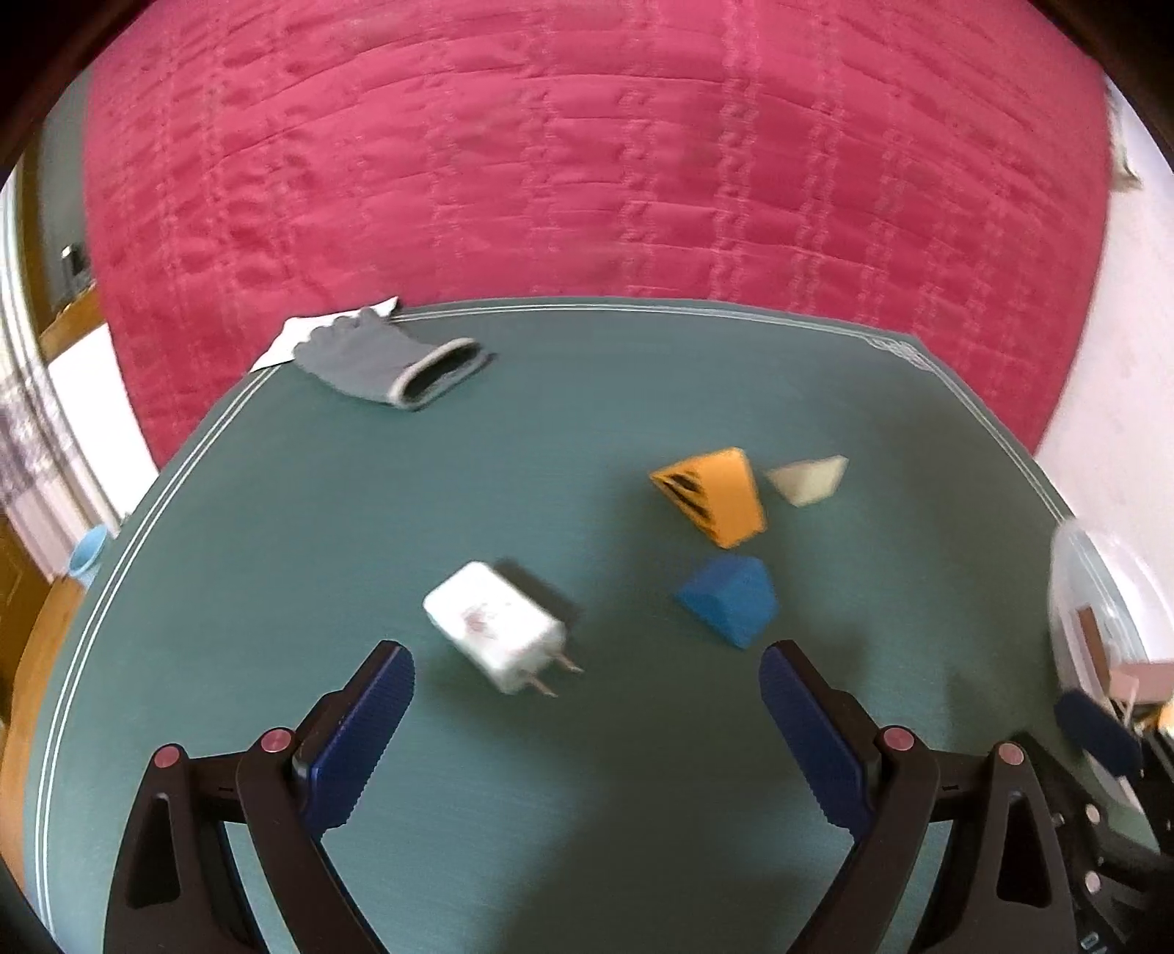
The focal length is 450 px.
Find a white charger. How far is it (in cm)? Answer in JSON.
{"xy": [496, 623], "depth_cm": 15.1}
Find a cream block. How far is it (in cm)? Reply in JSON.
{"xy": [806, 475], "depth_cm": 20.9}
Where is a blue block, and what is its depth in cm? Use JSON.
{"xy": [728, 598], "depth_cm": 16.3}
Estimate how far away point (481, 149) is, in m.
0.33
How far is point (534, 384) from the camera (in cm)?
30.5
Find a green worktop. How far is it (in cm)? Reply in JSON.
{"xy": [514, 842], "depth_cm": 11.6}
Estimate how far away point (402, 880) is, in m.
0.10
